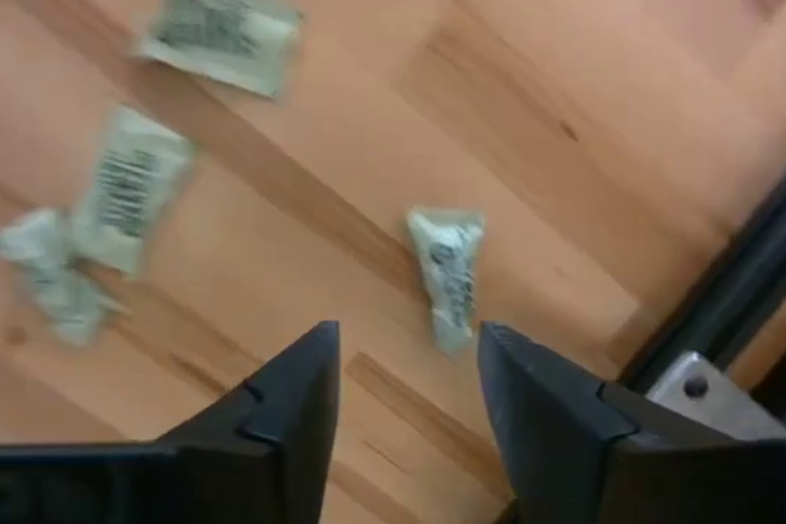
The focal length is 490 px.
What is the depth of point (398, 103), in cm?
18.4
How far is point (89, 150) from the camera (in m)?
0.18
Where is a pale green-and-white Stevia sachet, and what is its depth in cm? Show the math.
Location: (445, 229)
Endpoints: (445, 210), (445, 352)
Apparent size = 352 - 210 = 142 px
Real size ~ 5.7 cm
Distance from the camera = focal length * real size / apparent size = 490 * 5.7 / 142 = 19.7 cm
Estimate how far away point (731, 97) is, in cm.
19.0
